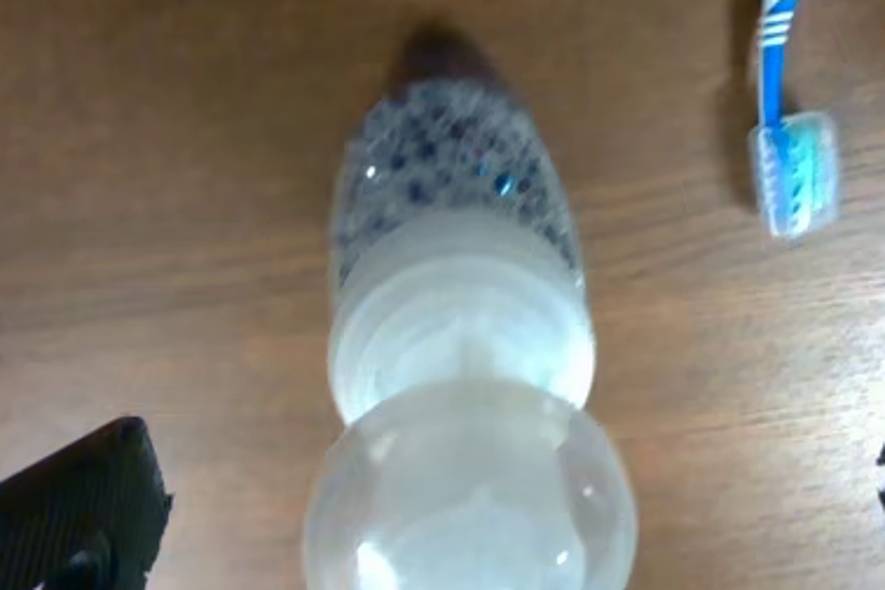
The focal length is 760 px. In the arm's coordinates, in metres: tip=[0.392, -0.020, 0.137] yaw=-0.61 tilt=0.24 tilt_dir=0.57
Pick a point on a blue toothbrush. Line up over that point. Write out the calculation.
Blue toothbrush: at (794, 146)
Spot straight below the gripper: (525, 455)
Gap right in the picture ~ 0.092 m
Gap up in the picture ~ 0.015 m
Picture right, in the arm's axes = (cos(yaw), sin(yaw)) = (cos(-0.61), sin(-0.61)) = (0.820, -0.573)
Picture up, in the arm's axes = (-sin(yaw), cos(yaw)) = (0.573, 0.820)
Move = gap right * picture right + gap up * picture up = 0.092 * (0.820, -0.573) + 0.015 * (0.573, 0.820) = (0.084, -0.040) m
Target = tip + move = (0.392, -0.020) + (0.084, -0.040) = (0.476, -0.060) m
Distance to move = sqrt(0.084**2 + (-0.040)**2) = 0.093 m
Already lined up (within 0.02 m)? 0.093 >= 0.02, so no
